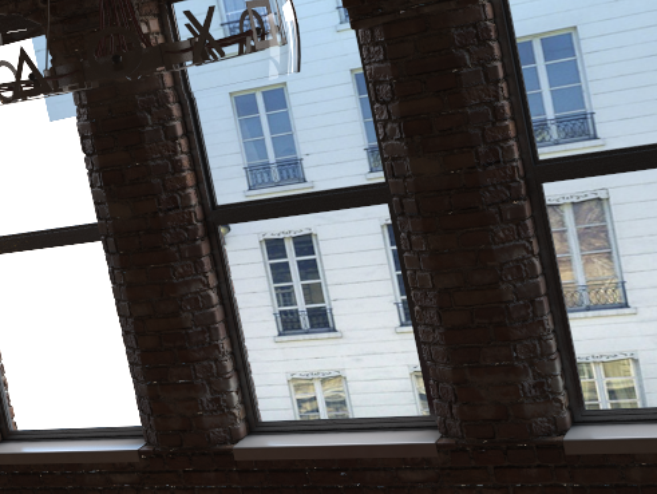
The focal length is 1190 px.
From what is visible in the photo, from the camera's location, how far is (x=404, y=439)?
507 cm

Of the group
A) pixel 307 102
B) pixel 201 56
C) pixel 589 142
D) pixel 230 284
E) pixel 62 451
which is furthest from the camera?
pixel 62 451

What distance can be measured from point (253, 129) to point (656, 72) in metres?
1.69

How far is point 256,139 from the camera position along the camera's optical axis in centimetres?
519

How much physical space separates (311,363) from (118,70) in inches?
125

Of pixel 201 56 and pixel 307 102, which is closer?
pixel 201 56

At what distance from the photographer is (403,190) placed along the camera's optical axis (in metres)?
4.81

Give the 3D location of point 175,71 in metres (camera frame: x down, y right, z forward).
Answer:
(-0.35, -0.30, 2.32)

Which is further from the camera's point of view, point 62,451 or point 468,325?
point 62,451

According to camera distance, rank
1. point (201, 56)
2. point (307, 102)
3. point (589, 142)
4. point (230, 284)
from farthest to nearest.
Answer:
point (230, 284) > point (307, 102) > point (589, 142) > point (201, 56)

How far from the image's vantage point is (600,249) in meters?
4.70

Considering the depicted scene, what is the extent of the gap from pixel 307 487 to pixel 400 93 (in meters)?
1.79

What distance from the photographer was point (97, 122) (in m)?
5.27

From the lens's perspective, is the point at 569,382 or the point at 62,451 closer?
the point at 569,382

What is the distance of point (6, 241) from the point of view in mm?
5825

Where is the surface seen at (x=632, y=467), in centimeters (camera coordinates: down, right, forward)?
(82, 113, 468)

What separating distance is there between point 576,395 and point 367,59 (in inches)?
61.4

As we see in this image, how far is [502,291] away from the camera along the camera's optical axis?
4708 millimetres

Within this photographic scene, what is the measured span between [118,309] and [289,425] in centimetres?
95

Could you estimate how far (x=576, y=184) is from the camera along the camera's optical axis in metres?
4.67

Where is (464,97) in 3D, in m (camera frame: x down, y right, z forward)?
(-0.58, 0.52, 4.58)

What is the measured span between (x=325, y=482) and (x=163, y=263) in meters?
1.18

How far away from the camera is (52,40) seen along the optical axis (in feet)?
7.47
